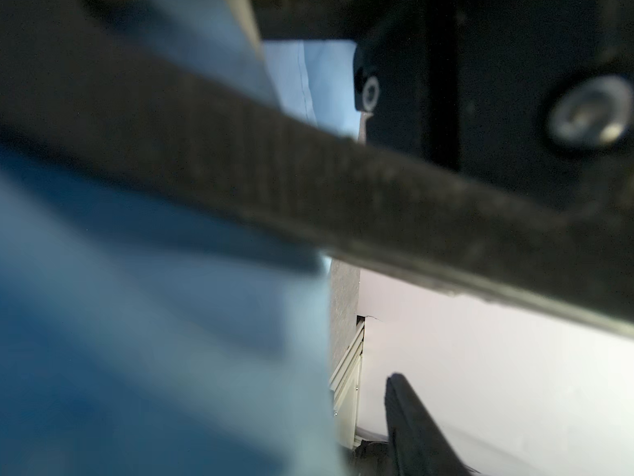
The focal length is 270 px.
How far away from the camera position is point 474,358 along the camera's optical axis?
555 millimetres

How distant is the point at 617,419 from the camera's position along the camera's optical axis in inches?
19.58

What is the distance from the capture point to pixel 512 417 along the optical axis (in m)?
0.566

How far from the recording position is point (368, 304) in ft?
1.973

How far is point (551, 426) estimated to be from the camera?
0.544 m

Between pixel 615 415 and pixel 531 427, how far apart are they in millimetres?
142

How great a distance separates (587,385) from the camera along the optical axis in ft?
1.628

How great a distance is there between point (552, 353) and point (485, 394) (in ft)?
0.503

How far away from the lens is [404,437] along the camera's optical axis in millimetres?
71

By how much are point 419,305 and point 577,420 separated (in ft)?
1.192

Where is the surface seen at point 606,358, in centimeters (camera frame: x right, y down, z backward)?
(51.8, 20.2, -47.4)

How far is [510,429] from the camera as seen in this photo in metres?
0.575

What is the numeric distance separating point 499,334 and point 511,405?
159mm

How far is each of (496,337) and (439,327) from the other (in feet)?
0.339

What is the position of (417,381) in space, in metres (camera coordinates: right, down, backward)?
(0.229, 0.305, -0.619)

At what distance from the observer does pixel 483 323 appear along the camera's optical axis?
52.9 cm

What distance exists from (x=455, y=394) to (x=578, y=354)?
0.779 ft

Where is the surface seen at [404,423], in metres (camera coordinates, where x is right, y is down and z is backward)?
(0.023, 0.045, -0.071)
